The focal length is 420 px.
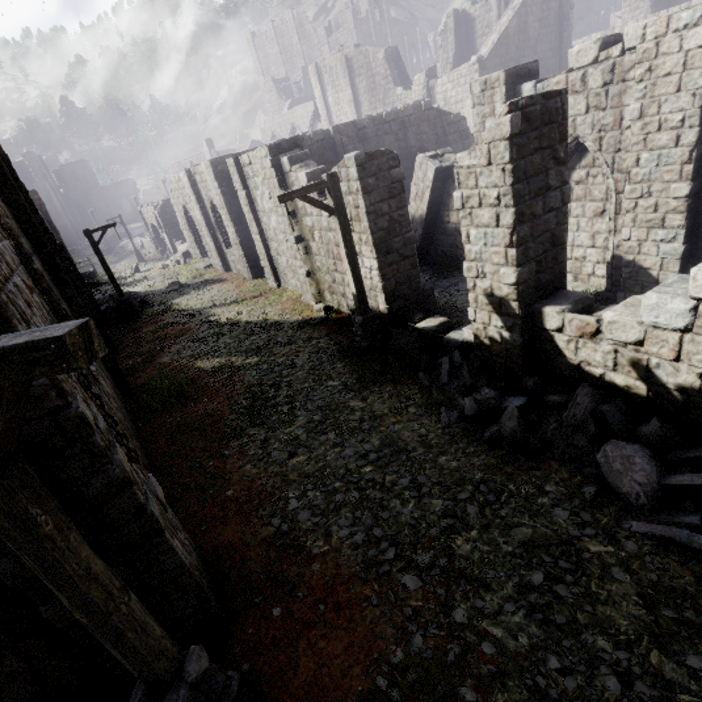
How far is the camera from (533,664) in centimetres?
437

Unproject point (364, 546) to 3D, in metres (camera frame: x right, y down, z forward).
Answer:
(0.18, 2.92, 6.14)

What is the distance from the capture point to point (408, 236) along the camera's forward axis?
38.4 feet

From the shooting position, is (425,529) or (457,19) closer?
(425,529)

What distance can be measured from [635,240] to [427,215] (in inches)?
301

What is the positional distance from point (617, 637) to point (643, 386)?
3.77 metres

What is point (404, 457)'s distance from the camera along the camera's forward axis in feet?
25.4

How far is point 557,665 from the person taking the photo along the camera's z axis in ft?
14.1

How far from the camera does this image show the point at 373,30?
210ft

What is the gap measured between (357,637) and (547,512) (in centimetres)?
318

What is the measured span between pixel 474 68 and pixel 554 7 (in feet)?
28.9

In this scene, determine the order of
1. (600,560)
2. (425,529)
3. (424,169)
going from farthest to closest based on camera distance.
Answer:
(424,169)
(425,529)
(600,560)

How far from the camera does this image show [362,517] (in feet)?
21.8

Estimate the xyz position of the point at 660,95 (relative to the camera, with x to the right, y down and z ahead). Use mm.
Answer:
(6247, -5162, 9089)

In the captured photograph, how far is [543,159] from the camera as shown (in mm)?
7037

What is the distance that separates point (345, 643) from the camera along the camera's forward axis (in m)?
4.91

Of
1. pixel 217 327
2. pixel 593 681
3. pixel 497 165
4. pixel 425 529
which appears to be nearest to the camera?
pixel 593 681

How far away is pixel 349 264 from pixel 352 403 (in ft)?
11.6

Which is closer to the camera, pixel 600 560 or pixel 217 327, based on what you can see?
pixel 600 560

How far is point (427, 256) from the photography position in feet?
60.2

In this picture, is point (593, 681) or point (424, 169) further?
point (424, 169)

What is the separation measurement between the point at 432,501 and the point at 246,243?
1981 centimetres

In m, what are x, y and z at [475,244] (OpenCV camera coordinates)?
(2.30, -1.97, 8.07)
